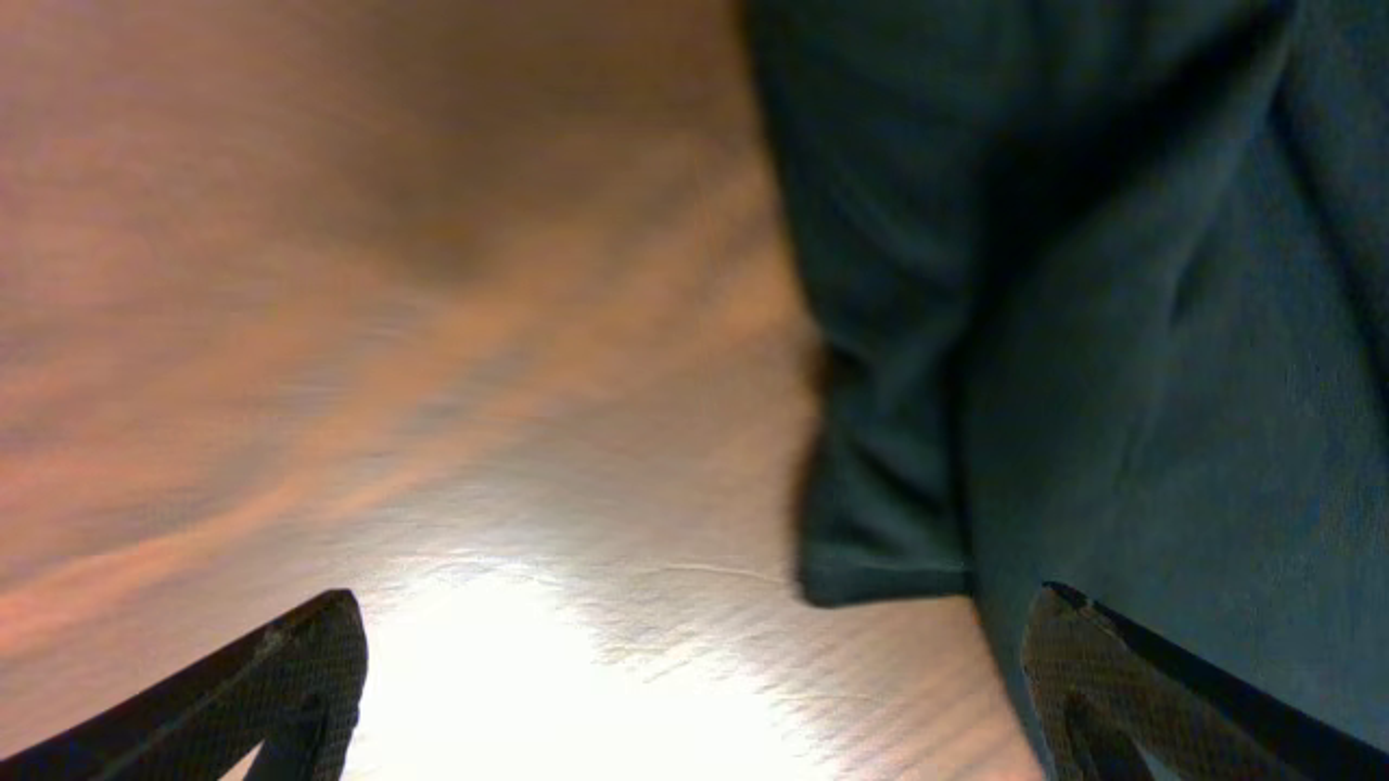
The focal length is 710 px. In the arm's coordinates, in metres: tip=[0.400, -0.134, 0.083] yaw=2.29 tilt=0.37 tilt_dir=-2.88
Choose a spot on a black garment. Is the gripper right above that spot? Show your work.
Black garment: at (1081, 170)
Where the gripper would land: (630, 488)
Gap right in the picture: about 0.121 m
Gap up in the picture: about 0.085 m
Picture right, in the arm's axes = (cos(yaw), sin(yaw)) = (cos(2.29), sin(2.29)) = (-0.659, 0.752)
Picture up, in the arm's axes = (-sin(yaw), cos(yaw)) = (-0.752, -0.659)
Move = gap right * picture right + gap up * picture up = 0.121 * (-0.659, 0.752) + 0.085 * (-0.752, -0.659) = (-0.144, 0.035) m
New position = tip + move = (0.400, -0.134) + (-0.144, 0.035) = (0.256, -0.099) m
Distance to move = sqrt((-0.144)^2 + 0.035^2) = 0.148 m
Lined up (within 0.02 m)? 0.148 >= 0.02, so no
